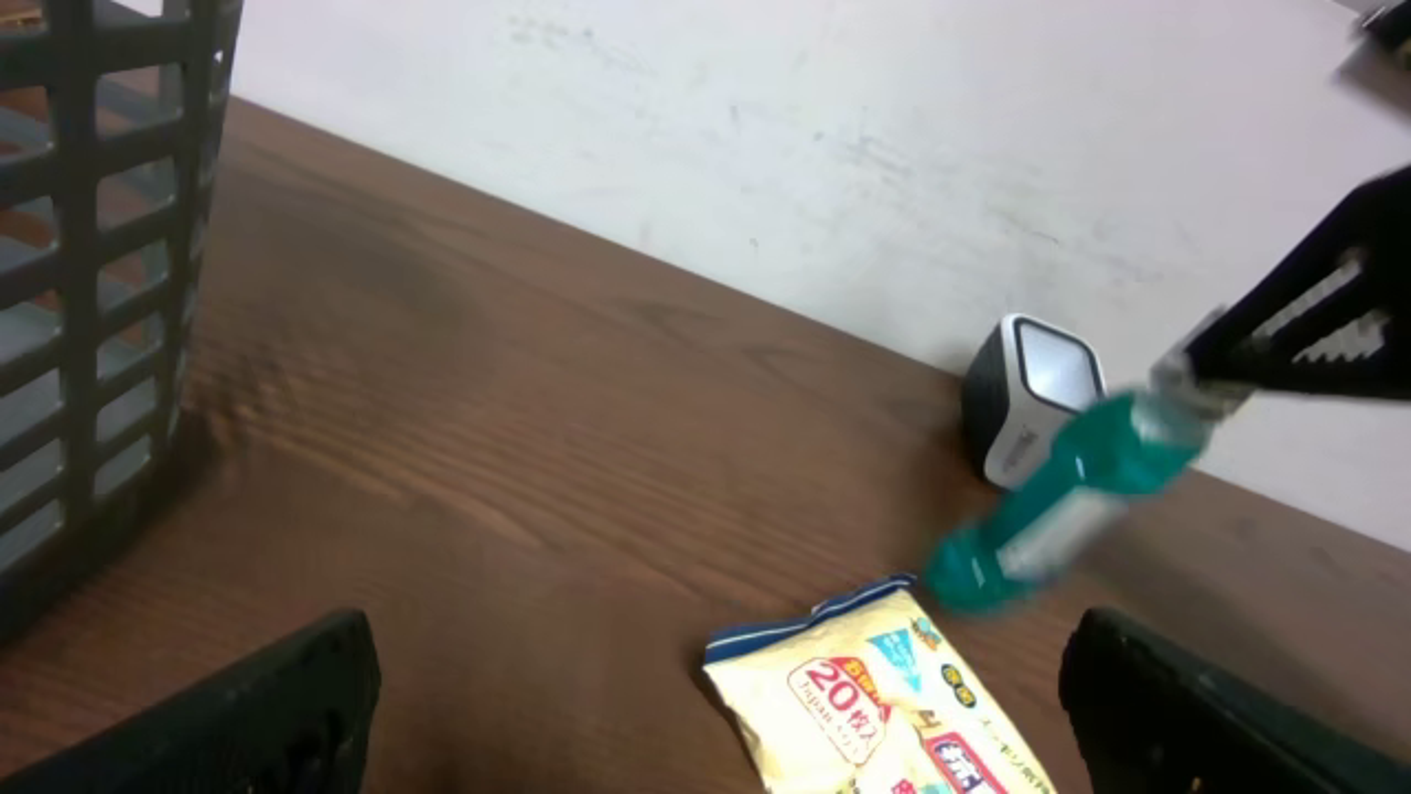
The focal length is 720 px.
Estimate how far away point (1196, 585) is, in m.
0.493
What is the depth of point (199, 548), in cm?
25.6
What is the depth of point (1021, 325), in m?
0.537
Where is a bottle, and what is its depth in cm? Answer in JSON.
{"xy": [1134, 440], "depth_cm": 27.1}
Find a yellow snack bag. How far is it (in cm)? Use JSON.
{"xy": [869, 717], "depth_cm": 25.7}
